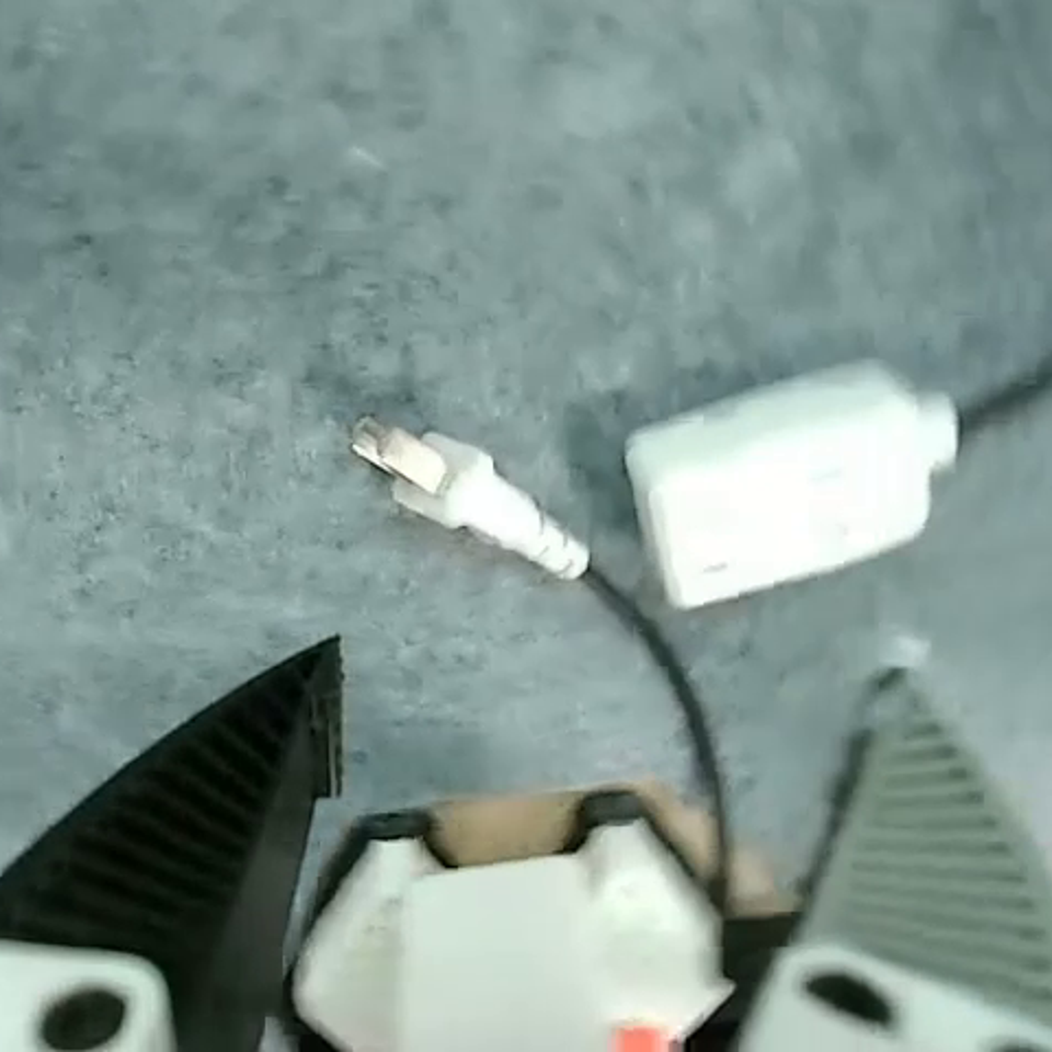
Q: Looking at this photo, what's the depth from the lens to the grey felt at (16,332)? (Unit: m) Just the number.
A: 0.177
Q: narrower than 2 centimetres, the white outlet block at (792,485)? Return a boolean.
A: False
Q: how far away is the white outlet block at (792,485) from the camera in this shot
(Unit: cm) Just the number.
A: 17.2
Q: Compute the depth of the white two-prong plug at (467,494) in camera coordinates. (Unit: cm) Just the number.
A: 17.8
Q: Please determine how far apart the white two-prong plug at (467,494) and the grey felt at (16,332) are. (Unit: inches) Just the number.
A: 3.4
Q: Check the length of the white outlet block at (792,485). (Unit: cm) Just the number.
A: 5.7
